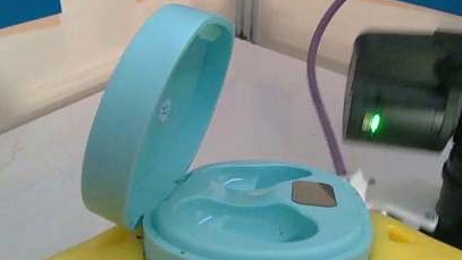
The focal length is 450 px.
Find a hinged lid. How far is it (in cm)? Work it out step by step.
Pixel: (160, 95)
Edge pixels: (110, 219), (197, 9)
Size in pixels = sqrt((197 - 110)^2 + (219 - 9)^2) = 227 px
Actual size ≈ 3.7 cm
Distance = focal length * actual size / size in pixels = 450 * 3.7 / 227 = 7.3 cm
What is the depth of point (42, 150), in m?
0.556
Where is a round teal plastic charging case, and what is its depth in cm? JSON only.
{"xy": [259, 244], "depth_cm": 6.7}
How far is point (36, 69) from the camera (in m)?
0.626
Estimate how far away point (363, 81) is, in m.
0.253
